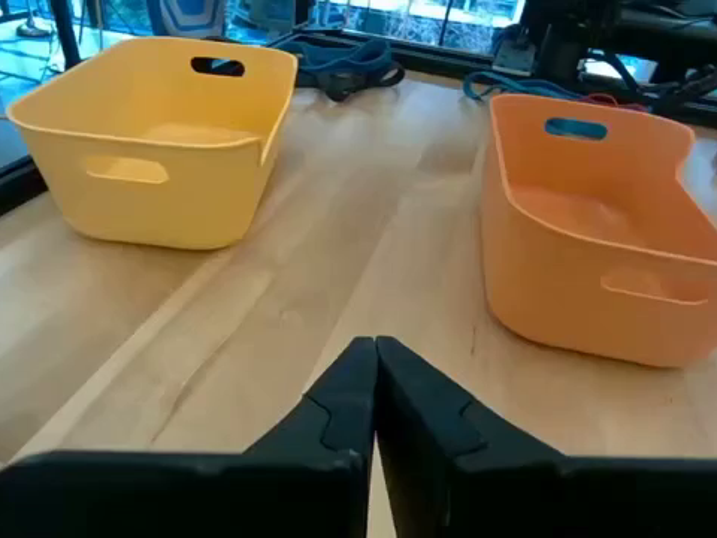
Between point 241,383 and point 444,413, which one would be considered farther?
point 241,383

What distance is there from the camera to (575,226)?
0.372 meters

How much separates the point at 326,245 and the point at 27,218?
196 mm

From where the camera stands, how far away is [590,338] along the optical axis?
0.850 ft

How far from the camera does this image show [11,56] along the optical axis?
271.7cm

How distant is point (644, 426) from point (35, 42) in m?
3.773

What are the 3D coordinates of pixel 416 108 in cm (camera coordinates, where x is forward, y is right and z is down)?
(54.9, 6.3, -18.0)

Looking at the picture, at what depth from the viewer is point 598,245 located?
22.1cm

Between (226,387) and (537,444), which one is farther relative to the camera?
(226,387)

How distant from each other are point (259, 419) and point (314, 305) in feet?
0.260

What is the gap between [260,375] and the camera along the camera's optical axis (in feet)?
0.761

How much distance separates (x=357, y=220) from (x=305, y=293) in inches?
3.53

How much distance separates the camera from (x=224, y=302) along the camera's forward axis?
0.267 m

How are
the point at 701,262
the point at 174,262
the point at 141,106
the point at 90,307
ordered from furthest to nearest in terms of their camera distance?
the point at 141,106
the point at 174,262
the point at 90,307
the point at 701,262

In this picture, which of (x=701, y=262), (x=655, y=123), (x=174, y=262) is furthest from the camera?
(x=655, y=123)

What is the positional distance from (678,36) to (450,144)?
580mm

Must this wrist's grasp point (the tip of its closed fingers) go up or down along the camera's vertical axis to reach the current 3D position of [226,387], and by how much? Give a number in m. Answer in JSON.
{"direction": "down", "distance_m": 0.036}

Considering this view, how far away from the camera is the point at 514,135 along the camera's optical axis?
0.376 m

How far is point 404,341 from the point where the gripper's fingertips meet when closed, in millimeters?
154

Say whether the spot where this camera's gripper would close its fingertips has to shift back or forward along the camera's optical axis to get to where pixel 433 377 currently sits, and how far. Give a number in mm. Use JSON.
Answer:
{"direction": "back", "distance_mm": 26}

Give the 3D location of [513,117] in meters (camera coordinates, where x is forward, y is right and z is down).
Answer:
(0.368, 0.115, -0.113)

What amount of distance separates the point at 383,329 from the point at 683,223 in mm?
215

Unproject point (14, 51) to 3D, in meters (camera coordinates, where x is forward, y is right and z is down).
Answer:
(2.785, -2.083, -1.315)

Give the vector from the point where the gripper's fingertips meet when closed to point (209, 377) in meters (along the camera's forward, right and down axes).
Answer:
(0.117, -0.075, 0.032)

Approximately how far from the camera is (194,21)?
302.5 cm

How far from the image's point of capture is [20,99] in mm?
258

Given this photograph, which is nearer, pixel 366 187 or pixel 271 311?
pixel 271 311
